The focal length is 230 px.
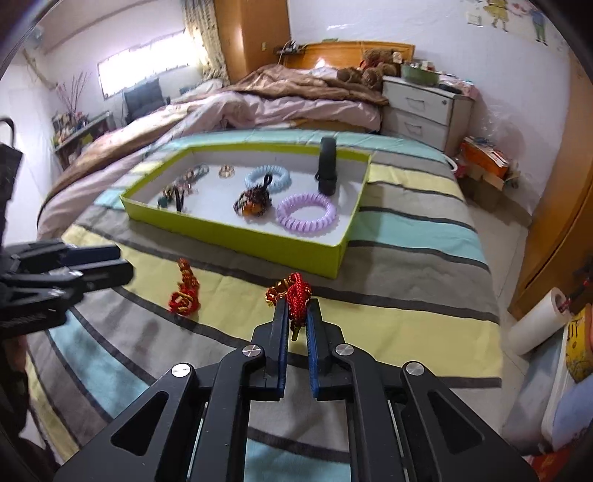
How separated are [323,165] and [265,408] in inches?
7.74

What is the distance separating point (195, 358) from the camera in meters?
0.126

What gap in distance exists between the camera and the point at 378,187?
237 millimetres

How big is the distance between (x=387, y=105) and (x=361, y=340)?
4.053ft

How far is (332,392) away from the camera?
0.062 m

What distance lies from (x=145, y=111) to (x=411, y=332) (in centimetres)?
286.3

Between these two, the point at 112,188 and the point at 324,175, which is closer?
the point at 324,175

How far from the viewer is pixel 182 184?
0.280 metres

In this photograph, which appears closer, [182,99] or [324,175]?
[324,175]

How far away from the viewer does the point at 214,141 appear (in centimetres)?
39.4

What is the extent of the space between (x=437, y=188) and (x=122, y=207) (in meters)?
0.436

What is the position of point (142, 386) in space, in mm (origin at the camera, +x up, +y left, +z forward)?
(-94, 104, 108)

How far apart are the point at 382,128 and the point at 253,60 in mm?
1648

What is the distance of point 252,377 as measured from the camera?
0.067 metres

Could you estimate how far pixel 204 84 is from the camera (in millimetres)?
2009

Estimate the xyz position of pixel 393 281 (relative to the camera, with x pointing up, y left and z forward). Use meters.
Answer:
(-0.024, -0.071, 0.154)

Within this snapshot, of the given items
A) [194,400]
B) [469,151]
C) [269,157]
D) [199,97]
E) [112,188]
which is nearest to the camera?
[194,400]

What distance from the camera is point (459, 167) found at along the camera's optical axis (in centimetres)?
90.8

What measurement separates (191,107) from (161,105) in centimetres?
128.4

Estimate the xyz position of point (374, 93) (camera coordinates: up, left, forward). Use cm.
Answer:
(82.1, -42.3, 94.5)

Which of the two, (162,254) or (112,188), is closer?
(162,254)

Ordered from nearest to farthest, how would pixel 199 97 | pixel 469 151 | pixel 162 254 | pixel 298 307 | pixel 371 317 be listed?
pixel 298 307
pixel 371 317
pixel 162 254
pixel 469 151
pixel 199 97

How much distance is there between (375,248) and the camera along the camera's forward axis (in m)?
0.176
